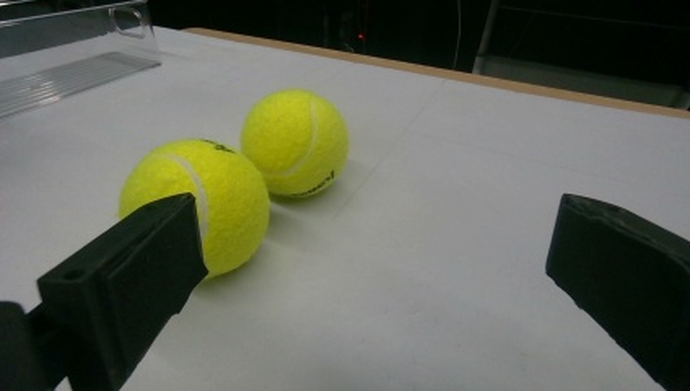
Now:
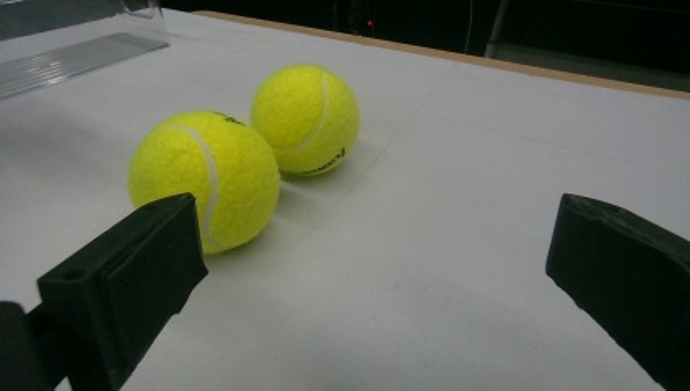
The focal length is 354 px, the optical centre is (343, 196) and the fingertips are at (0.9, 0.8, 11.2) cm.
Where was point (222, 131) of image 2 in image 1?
[212, 160]
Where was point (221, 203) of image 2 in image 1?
[211, 232]
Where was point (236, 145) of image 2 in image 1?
[226, 174]
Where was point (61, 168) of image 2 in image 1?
[53, 191]
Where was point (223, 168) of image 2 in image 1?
[213, 197]
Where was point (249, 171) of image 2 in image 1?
[239, 199]
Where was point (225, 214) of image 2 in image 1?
[215, 242]
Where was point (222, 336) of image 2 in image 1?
[212, 365]
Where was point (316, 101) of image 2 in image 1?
[305, 126]
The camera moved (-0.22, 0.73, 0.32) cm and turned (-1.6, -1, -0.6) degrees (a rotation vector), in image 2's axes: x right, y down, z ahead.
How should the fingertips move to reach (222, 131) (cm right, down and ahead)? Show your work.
In image 1: (212, 160)
Lens distortion: small
Without the rotation = (212, 160) rotated by (1.6, 1, 0.6) degrees = (219, 149)
Parallax in y = 149 - 131 = 18 px
Pixels from centre = 149 - 196 = -47 px
Depth = (focal length × move down - pixels from centre × move ahead) / parallax = (354 × 0.73 - (-47) × 0.32) / 18 = (258.42 - (-15.04)) / 18 = 273.46 / 18 = 15.2 cm
Right of the camera = (x - centre x) × depth / focal length = (222 - 343) × 15.2 / 354 = -5.2 cm
Down from the camera = (y - centre y) × depth / focal length = (131 - 196) × 15.2 / 354 = -2.8 cm
Offset = (right, down, depth) - fingertips = (-5.2, -2.8, 15.2) - (0.9, 0.8, 11.2) = (-6.1, -3.6, 4.0) cm
Would closing now pinch that exact spot? no
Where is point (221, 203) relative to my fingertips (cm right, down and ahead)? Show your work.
In image 1: (211, 232)
Lens distortion: small
Without the rotation = (211, 232) rotated by (1.6, 1, 0.6) degrees = (218, 221)
Parallax in y = 221 - 203 = 18 px
Pixels from centre = 221 - 196 = 25 px
Depth = (focal length × move down - pixels from centre × move ahead) / parallax = (354 × 0.73 - 25 × 0.32) / 18 = (258.42 - 8) / 18 = 250.42 / 18 = 13.9 cm
Right of the camera = (x - centre x) × depth / focal length = (221 - 343) × 13.9 / 354 = -4.8 cm
Down from the camera = (y - centre y) × depth / focal length = (203 - 196) × 13.9 / 354 = 0.3 cm
Offset = (right, down, depth) - fingertips = (-4.8, 0.3, 13.9) - (0.9, 0.8, 11.2) = (-5.7, -0.5, 2.7) cm
Would closing now pinch that exact spot? no
